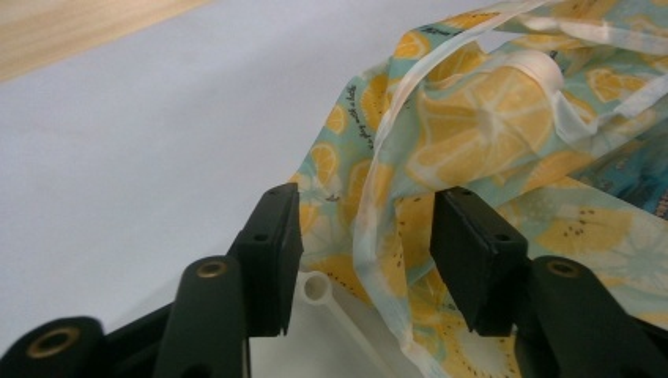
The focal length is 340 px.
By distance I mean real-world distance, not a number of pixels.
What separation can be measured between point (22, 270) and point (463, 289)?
211 mm

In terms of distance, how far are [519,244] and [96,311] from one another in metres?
0.199

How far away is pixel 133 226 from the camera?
0.630ft

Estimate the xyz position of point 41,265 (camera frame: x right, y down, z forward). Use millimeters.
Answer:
(-151, 39, 175)

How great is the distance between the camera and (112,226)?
18.9 centimetres

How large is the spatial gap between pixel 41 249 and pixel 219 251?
0.293ft

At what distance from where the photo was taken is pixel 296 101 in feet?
0.803

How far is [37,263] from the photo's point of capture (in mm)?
175

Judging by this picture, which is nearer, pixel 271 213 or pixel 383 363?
pixel 271 213

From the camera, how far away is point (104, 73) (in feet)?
0.704

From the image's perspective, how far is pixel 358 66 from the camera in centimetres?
26.9

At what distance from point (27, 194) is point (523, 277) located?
23.5cm

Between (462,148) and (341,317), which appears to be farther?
(341,317)

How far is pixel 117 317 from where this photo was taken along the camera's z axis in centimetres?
17.7

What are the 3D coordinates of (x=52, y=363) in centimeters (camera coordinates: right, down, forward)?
(-4.1, 2.5, 5.0)

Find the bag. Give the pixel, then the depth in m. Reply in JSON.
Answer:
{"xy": [473, 134], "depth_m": 0.113}

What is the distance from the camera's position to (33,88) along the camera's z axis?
0.201 m

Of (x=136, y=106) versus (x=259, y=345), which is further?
(x=136, y=106)
